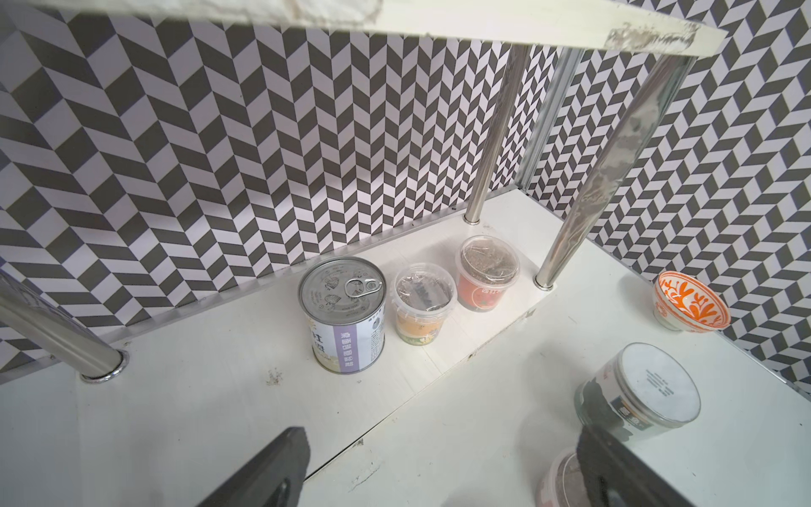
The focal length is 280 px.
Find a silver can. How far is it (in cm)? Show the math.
Position in the image: (342, 287)
Edges: (332, 258), (364, 368)
Apparent size = sqrt((364 - 332)**2 + (368 - 258)**2) = 115 px
Real size ~ 10.6 cm
Depth = focal length * real size / apparent size = 280 * 10.6 / 115 = 25.8 cm
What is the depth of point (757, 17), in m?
0.416
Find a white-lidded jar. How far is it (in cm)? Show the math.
Position in the image: (423, 287)
Edges: (393, 304), (455, 304)
Apparent size = 455 - 393 = 62 px
Real size ~ 6.1 cm
Depth = focal length * real size / apparent size = 280 * 6.1 / 62 = 27.5 cm
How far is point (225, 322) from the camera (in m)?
0.293
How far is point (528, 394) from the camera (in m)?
0.375
